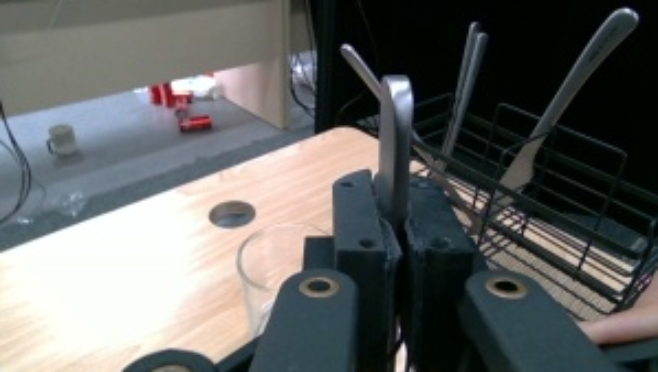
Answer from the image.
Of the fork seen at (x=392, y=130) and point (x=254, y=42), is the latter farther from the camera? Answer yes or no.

Yes.

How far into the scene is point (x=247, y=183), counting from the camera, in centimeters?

56.5 centimeters.

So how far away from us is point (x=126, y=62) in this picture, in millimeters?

1575 millimeters.

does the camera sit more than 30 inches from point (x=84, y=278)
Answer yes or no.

No.

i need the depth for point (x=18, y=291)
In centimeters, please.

41.1 centimeters.

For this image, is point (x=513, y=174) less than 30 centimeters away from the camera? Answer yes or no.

No.

